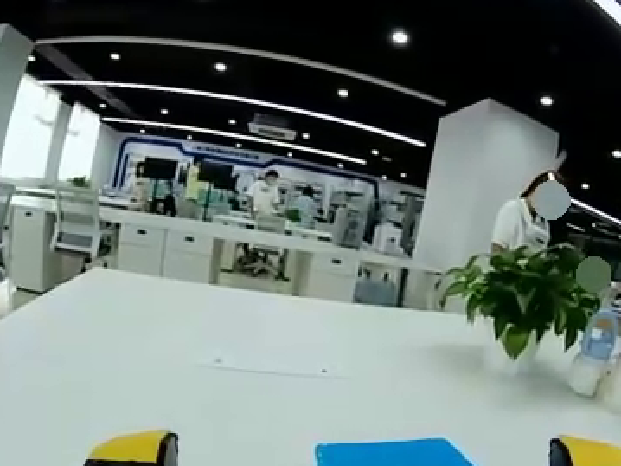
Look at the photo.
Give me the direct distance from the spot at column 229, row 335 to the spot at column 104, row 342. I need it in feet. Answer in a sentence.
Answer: The spot at column 229, row 335 and the spot at column 104, row 342 sit about 0.9ft from each other.
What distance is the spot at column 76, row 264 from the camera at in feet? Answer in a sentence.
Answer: The depth of the spot at column 76, row 264 is 8.5ft.
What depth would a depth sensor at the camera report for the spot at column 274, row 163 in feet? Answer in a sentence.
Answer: Looking through the camera, the spot at column 274, row 163 is about 19.2ft away.
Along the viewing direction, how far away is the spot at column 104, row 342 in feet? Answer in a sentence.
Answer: The spot at column 104, row 342 has a depth from the camera of 1.9ft.
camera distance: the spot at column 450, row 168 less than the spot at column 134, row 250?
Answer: no
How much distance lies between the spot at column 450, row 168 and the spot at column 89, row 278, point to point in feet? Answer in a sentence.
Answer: The actual distance between the spot at column 450, row 168 and the spot at column 89, row 278 is close to 10.9ft.
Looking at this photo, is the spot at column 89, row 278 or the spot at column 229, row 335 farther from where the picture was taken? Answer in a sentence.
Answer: Between the spot at column 89, row 278 and the spot at column 229, row 335, the greater distance from the camera belongs to the spot at column 89, row 278.
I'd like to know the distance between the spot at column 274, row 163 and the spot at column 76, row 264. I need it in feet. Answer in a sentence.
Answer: Measured in 3D, the distance from the spot at column 274, row 163 to the spot at column 76, row 264 is 12.4ft.
